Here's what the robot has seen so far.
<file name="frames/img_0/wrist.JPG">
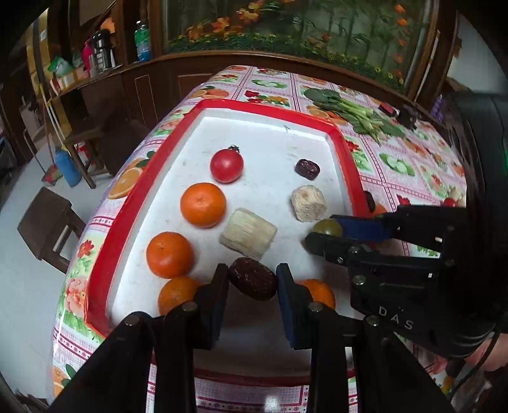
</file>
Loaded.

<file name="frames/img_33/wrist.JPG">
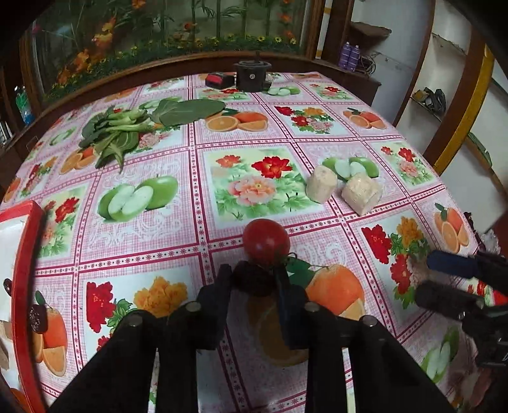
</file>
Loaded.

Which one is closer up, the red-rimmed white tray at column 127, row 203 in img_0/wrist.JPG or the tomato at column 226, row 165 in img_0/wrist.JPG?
The red-rimmed white tray
